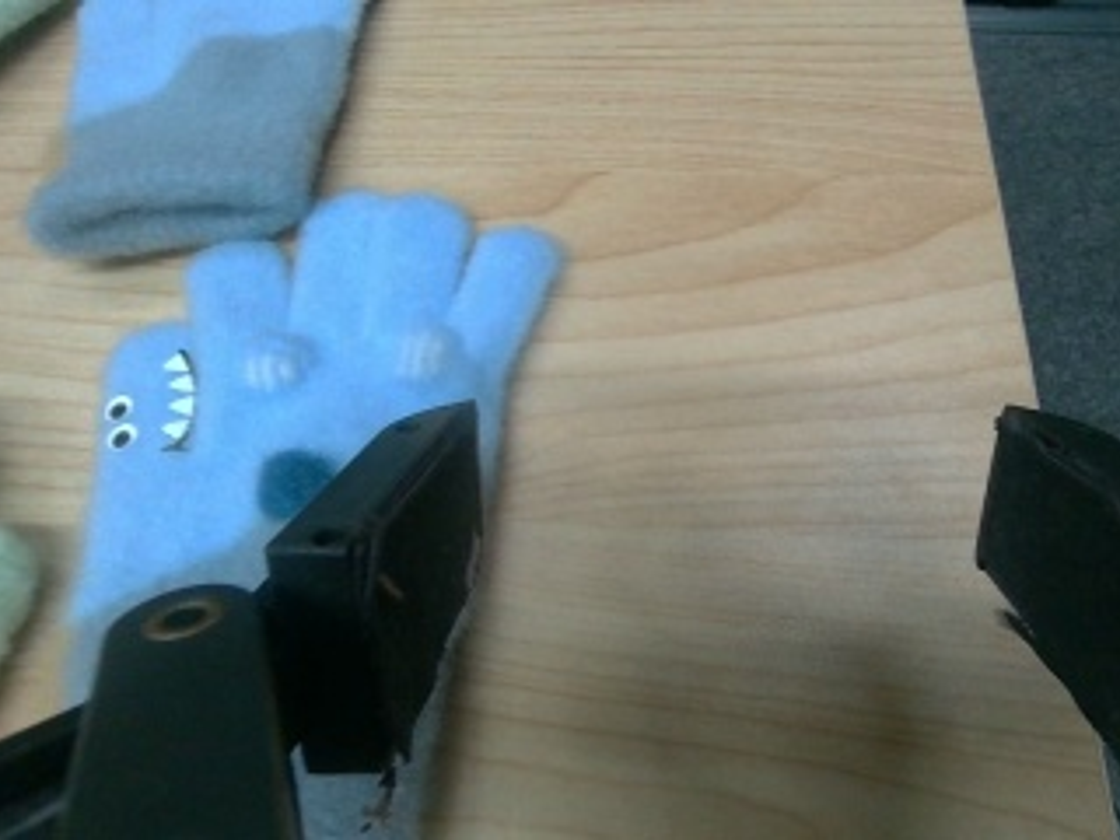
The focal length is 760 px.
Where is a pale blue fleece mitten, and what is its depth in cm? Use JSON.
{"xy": [257, 390], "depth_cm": 14.1}
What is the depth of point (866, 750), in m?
0.119
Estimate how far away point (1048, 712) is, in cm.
12.1
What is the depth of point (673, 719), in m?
0.122
